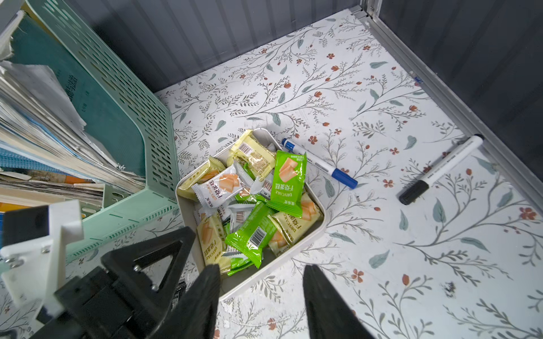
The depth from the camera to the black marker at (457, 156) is 27 cm.
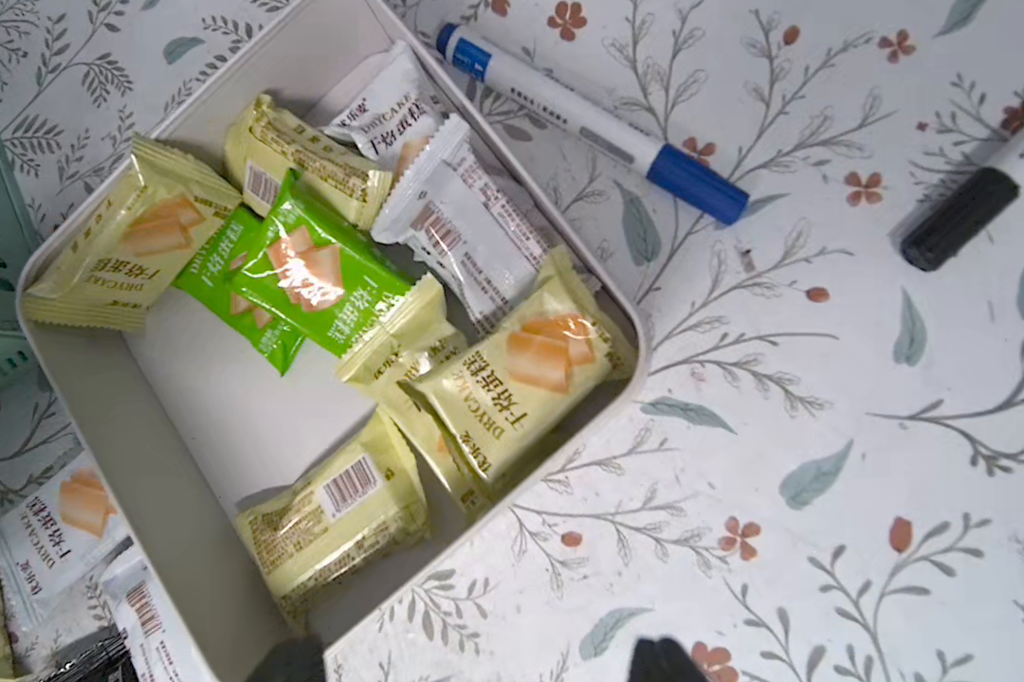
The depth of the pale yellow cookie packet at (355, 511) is 25 cm.
